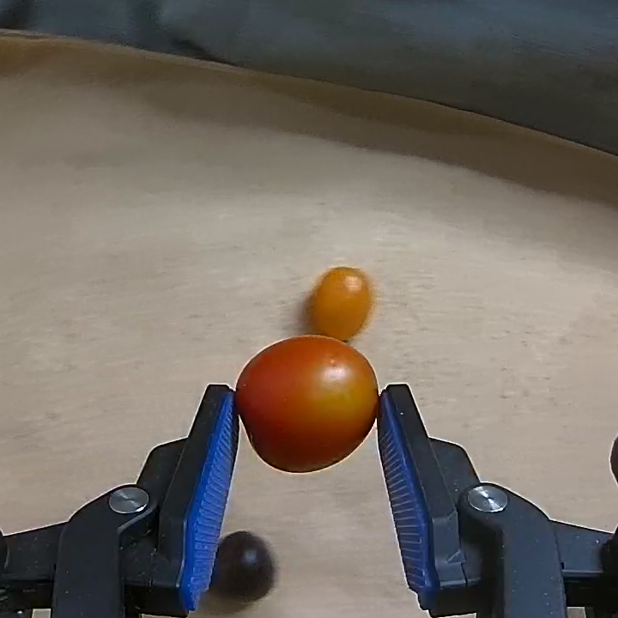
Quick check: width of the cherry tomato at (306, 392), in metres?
Close to 0.030 metres.
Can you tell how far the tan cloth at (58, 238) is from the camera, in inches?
It's 7.9 inches away.
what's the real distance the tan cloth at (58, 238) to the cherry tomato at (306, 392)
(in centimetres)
About 14.3 centimetres apart.
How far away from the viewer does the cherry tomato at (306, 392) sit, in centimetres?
Maybe 10.6 centimetres.
